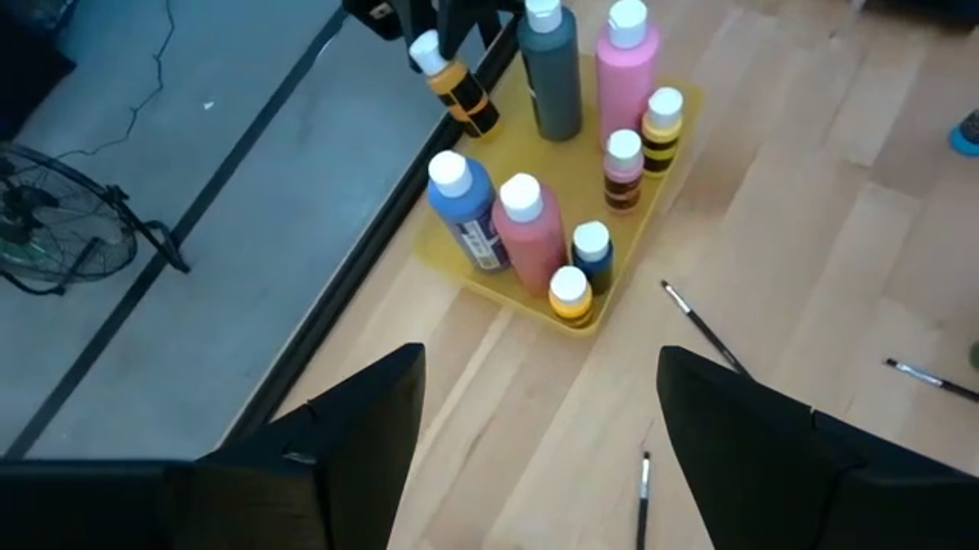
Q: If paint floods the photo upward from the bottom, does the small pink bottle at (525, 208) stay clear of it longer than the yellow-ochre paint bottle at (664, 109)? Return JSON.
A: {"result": "no"}
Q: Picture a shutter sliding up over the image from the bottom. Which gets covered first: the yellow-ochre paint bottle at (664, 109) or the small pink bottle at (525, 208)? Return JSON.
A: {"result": "the small pink bottle"}
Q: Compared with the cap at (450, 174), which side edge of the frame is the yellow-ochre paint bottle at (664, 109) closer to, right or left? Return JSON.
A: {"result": "right"}
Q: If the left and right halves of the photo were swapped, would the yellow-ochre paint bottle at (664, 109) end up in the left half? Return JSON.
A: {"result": "yes"}
